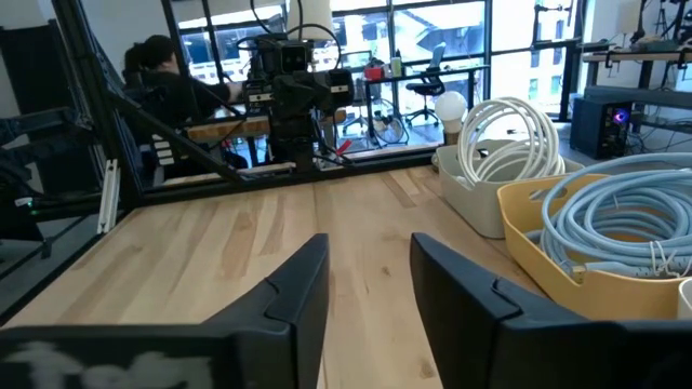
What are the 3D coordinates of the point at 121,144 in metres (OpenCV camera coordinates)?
(-0.432, -0.099, 0.680)

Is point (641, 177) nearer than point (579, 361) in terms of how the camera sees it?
No

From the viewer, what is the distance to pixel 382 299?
36.7 centimetres

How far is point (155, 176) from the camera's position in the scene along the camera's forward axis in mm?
787

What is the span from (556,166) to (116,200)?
2.450ft

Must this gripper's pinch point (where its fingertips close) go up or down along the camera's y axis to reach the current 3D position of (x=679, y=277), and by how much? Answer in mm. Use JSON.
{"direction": "down", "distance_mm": 39}

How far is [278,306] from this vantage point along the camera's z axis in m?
0.063

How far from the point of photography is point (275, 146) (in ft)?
2.604

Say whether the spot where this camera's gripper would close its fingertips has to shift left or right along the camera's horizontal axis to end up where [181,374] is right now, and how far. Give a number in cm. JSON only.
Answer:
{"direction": "left", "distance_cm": 2.7}

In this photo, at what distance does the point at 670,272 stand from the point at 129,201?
2.676 feet

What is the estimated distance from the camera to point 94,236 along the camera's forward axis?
604 millimetres

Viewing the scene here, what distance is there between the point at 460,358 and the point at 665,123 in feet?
13.029

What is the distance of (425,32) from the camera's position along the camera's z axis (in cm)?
383.7

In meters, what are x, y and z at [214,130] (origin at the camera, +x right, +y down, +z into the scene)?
(-0.619, -0.312, 1.688)

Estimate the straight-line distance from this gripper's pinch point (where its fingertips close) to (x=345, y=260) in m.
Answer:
0.343

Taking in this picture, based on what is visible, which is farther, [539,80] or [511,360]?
[539,80]

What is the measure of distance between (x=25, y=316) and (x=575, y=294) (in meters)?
0.583

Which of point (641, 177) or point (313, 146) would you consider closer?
point (641, 177)

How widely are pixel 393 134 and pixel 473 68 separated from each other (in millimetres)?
1185

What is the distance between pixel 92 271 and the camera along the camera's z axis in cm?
49.3

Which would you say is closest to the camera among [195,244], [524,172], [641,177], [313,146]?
[641,177]

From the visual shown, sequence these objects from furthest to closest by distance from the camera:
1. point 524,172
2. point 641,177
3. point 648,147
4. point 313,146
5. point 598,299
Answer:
point 648,147
point 313,146
point 524,172
point 641,177
point 598,299

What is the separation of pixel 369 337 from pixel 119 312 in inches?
11.31

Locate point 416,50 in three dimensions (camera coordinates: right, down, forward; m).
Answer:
(0.812, -1.603, 3.881)

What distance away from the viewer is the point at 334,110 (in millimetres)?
580

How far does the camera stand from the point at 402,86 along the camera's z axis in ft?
12.522

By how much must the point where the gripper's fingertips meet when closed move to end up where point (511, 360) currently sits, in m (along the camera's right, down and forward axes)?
(0.019, 0.010, -0.049)
